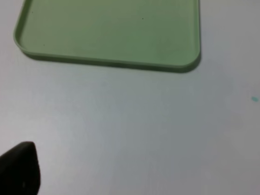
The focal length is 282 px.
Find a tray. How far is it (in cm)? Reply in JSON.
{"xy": [114, 18], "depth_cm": 44.3}
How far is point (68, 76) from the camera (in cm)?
39.3
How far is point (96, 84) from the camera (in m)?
0.391
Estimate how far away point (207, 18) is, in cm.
45.9
